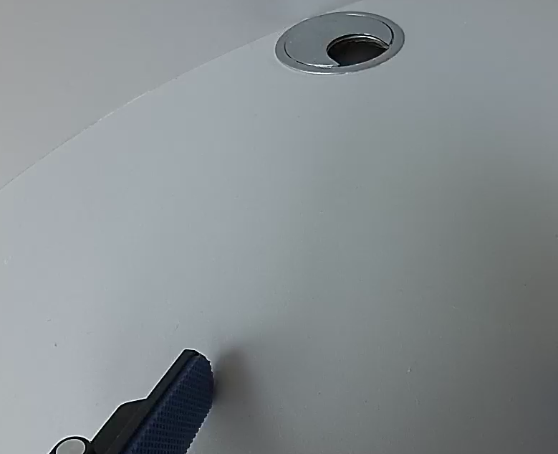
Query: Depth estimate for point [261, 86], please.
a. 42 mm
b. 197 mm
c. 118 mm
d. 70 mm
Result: b.
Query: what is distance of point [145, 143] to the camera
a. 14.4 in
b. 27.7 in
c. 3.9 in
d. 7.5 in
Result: d.
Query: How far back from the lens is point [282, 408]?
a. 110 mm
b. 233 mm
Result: a.
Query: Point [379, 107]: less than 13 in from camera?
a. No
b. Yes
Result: b.
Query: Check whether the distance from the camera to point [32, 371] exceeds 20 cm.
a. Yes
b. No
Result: b.
